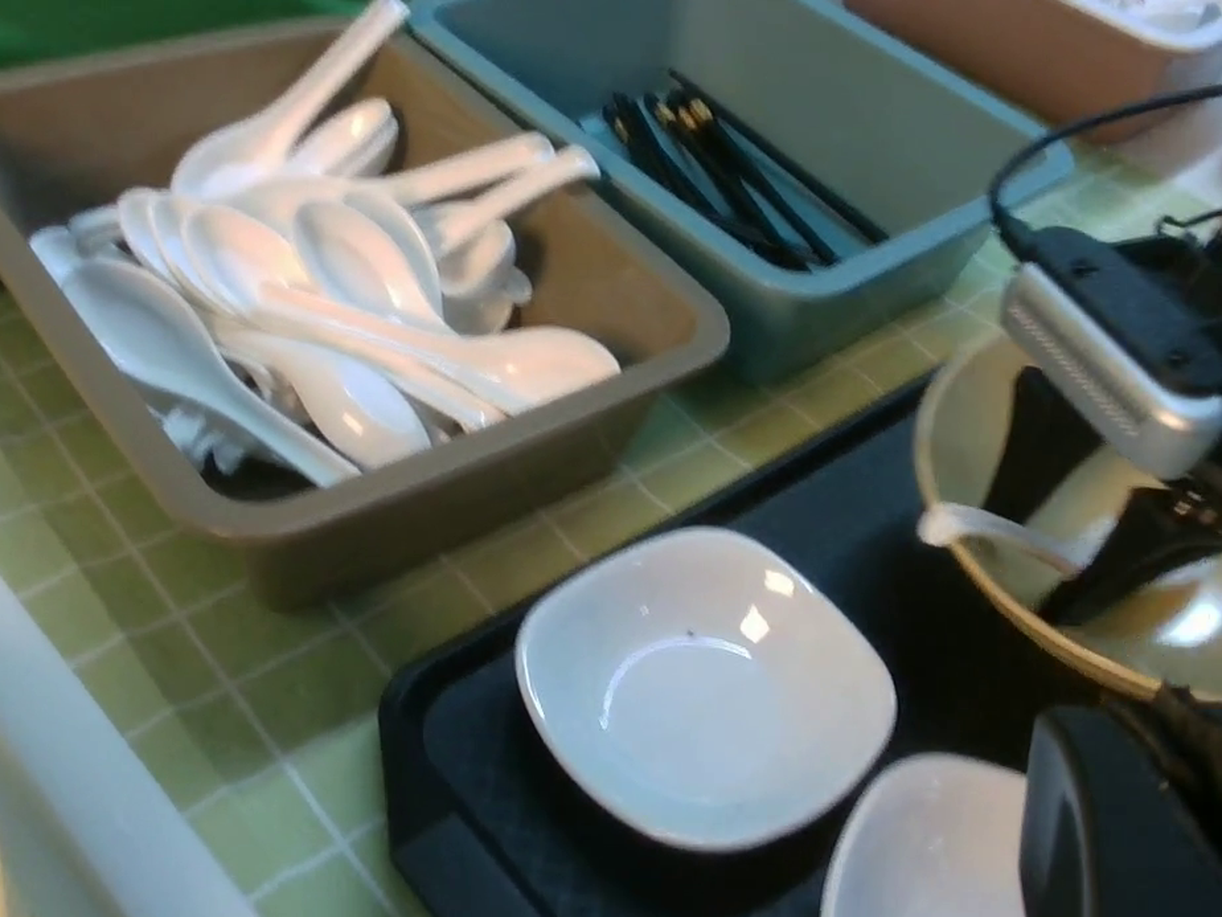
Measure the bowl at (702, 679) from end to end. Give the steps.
True size ≈ 12.6 cm
Edge pixels: (599, 562), (808, 820)
Size in the image = √((808 - 599)² + (820 - 562)²) = 332 px
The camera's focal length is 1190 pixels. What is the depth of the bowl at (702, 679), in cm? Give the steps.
Distance from the camera = focal length · true size / size in the image = 1190 · 12.6 / 332 = 45.2 cm
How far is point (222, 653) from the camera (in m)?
0.443
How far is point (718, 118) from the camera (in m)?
0.744
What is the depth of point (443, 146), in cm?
59.7
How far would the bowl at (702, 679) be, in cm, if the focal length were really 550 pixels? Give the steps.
Distance from the camera = focal length · true size / size in the image = 550 · 12.6 / 332 = 20.9 cm
